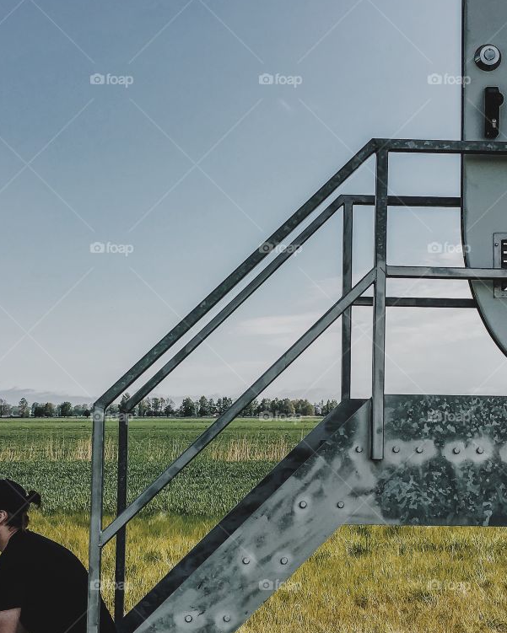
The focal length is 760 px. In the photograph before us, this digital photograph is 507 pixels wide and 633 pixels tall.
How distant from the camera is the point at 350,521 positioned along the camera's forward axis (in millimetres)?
3331

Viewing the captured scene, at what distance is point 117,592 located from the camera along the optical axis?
4374mm

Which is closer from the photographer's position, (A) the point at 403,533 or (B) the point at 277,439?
(A) the point at 403,533

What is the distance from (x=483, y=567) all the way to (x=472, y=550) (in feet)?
3.95

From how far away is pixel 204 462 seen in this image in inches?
1347

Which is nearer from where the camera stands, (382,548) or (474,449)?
(474,449)

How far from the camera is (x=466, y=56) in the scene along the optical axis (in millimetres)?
4006

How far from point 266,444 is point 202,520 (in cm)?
1749

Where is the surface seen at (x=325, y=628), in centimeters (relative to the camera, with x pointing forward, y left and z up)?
(748, -72, -312)

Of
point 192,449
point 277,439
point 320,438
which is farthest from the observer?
point 277,439

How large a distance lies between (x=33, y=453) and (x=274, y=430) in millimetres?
19786

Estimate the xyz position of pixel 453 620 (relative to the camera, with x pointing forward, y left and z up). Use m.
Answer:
(7.67, -2.05, -3.13)

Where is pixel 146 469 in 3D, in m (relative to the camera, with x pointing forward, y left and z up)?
(31.19, 4.42, -6.33)

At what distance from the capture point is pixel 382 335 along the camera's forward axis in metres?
3.38

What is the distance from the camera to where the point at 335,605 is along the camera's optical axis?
8.43 meters

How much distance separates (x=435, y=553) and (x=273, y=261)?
941 cm

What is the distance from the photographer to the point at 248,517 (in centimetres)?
338

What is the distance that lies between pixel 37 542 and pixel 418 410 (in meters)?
2.16

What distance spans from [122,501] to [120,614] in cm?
67

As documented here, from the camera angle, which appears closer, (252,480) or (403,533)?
(403,533)

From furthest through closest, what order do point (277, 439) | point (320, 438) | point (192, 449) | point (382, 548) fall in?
point (277, 439)
point (382, 548)
point (320, 438)
point (192, 449)

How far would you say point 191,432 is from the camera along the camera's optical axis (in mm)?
65115

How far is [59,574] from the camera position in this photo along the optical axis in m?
3.97
